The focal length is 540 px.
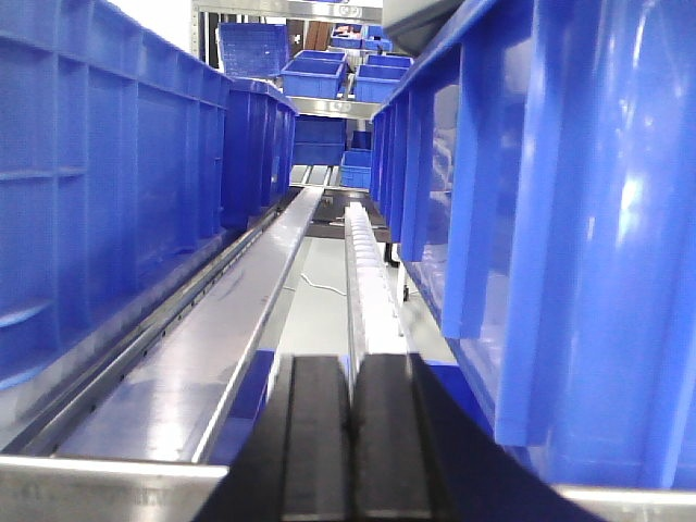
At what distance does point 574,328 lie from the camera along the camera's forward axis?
0.533 ft

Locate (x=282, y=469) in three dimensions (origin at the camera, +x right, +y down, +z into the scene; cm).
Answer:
(-0.9, 3.2, 7.6)

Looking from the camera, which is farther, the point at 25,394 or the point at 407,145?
the point at 407,145

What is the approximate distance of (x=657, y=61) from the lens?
140mm

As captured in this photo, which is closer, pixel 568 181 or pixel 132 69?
pixel 568 181

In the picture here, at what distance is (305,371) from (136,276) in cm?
26.4

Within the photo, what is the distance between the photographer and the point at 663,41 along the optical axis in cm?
13.8

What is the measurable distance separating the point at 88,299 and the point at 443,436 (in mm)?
240

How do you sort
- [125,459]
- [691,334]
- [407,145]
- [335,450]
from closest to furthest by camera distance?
1. [335,450]
2. [691,334]
3. [125,459]
4. [407,145]

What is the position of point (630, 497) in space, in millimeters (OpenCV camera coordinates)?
(87, 78, 166)

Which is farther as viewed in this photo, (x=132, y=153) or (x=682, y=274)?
(x=132, y=153)

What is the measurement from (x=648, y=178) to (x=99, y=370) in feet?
0.810

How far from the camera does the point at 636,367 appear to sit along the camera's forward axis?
6.37 inches

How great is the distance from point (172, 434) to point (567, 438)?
139 millimetres

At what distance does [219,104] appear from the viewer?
1.709ft

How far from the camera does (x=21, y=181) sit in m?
0.213

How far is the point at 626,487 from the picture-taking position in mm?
170

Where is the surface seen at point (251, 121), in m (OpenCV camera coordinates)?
(-0.113, -0.144, 0.641)

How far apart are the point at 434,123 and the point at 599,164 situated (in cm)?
21.9

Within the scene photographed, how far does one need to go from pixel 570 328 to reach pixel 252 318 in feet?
0.670

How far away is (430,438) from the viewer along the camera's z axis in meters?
0.078

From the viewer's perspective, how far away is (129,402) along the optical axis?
225 millimetres

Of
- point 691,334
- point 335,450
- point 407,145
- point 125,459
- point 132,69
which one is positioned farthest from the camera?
point 407,145
